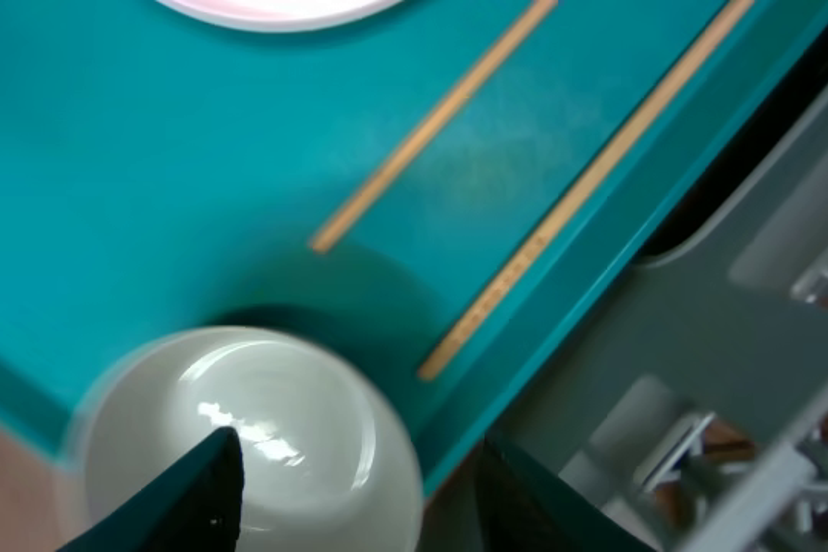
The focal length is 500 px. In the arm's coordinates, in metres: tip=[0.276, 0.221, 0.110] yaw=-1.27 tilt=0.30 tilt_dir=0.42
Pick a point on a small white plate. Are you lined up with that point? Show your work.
Small white plate: pixel (333, 492)
Spot straight below the gripper: (368, 324)
Error right in the picture ≈ -0.014 m
Error up in the picture ≈ -0.072 m
Picture right, in the arm's axes = (cos(yaw), sin(yaw)) = (cos(-1.27), sin(-1.27)) = (0.296, -0.955)
Picture up, in the arm's axes = (-sin(yaw), cos(yaw)) = (0.955, 0.296)
Move = error right × picture right + error up × picture up = -0.014 × (0.296, -0.955) + (-0.072) × (0.955, 0.296) = (-0.073, -0.008) m
Goal = tip + move = (0.276, 0.221) + (-0.073, -0.008) = (0.203, 0.213) m
Distance to move = √((-0.073)² + (-0.008)²) = 0.073 m
Lined up (within 0.02 m)? 0.073 ≥ 0.02, so no
